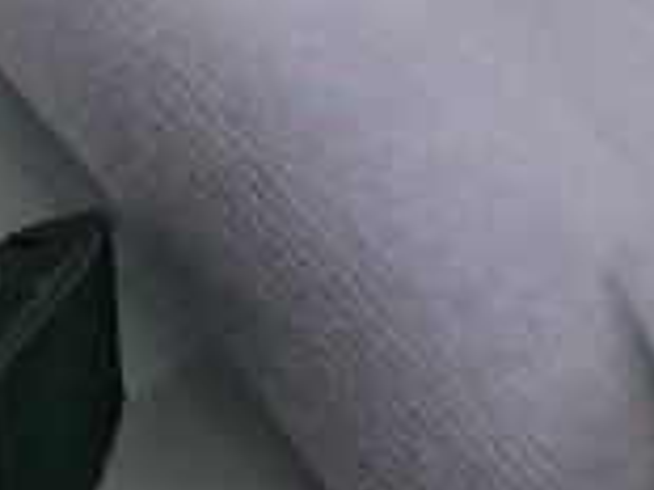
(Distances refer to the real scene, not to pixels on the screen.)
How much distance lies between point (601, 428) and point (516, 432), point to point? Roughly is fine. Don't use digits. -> one centimetre
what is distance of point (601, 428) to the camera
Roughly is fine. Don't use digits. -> nine centimetres
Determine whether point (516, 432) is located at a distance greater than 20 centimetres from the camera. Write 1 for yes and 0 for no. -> 0
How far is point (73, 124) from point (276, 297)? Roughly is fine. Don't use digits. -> three centimetres
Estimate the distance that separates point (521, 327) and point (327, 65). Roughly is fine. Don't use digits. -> three centimetres
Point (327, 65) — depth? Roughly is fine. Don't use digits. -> nine centimetres
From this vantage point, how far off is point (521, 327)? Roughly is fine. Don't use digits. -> nine centimetres
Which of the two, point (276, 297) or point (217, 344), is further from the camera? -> point (217, 344)
